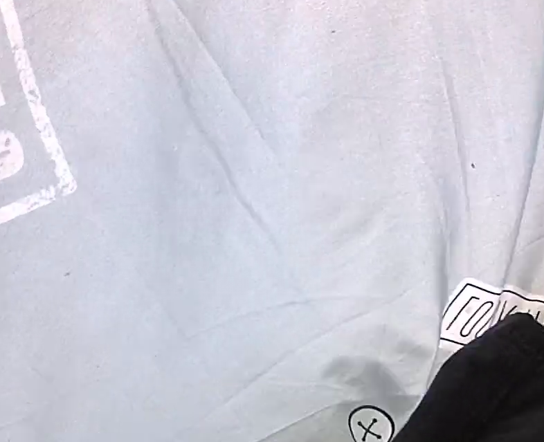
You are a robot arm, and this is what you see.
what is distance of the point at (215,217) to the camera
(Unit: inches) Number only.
8.1
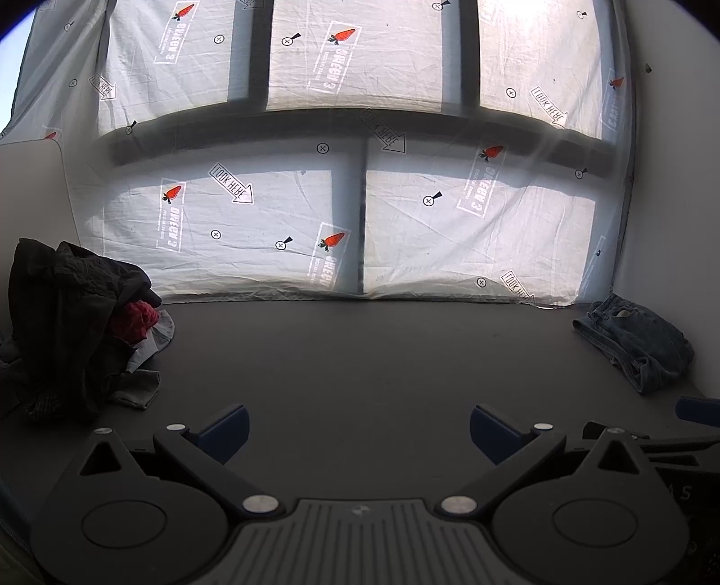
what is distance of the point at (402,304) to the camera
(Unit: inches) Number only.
36.3
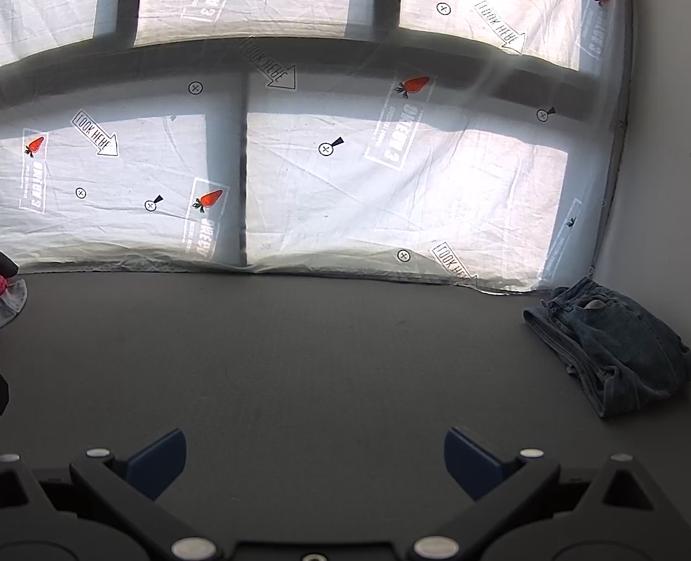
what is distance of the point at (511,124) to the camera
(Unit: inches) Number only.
32.0
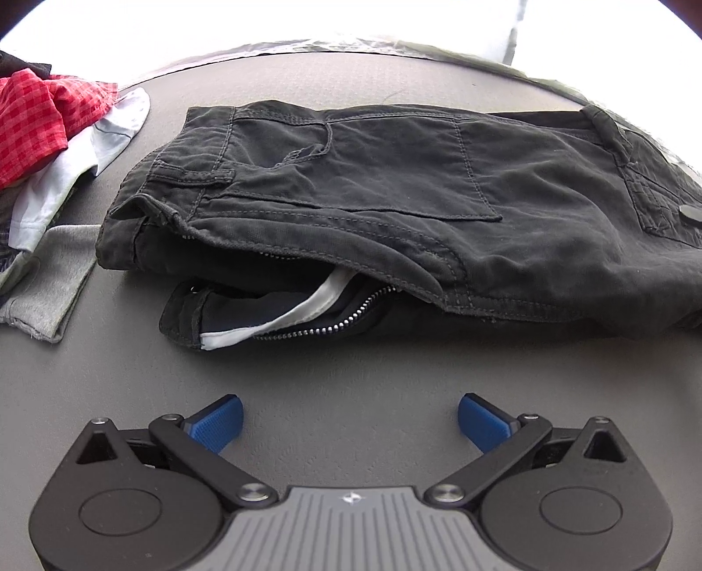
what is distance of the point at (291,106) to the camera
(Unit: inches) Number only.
8.8
